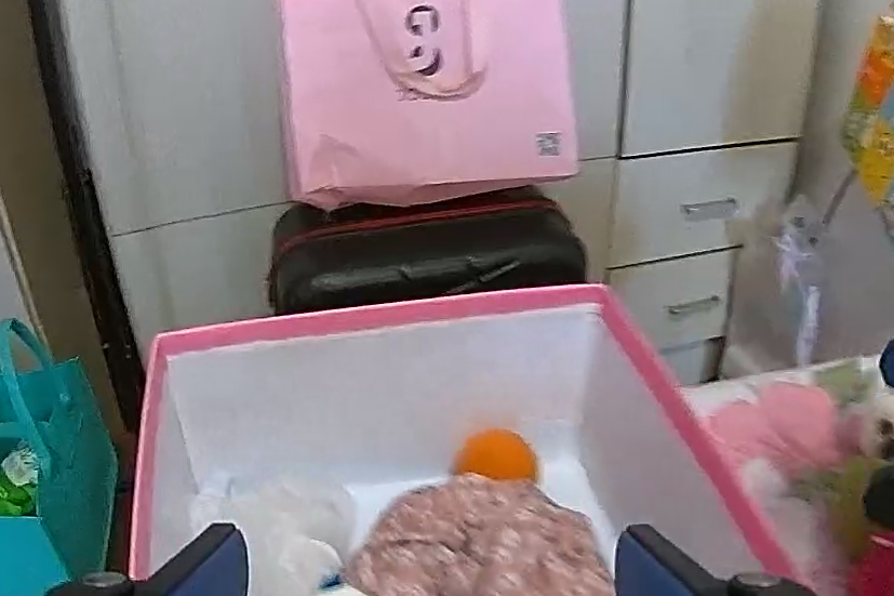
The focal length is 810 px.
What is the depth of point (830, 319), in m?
1.180
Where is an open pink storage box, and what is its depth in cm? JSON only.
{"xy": [372, 322], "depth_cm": 35.0}
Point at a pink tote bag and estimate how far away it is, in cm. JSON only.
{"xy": [426, 84], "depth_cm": 84.1}
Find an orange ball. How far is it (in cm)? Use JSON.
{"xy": [496, 454], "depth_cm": 37.0}
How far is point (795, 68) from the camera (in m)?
1.090
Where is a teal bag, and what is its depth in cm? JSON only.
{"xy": [15, 474], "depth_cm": 87.1}
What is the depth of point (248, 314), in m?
1.083
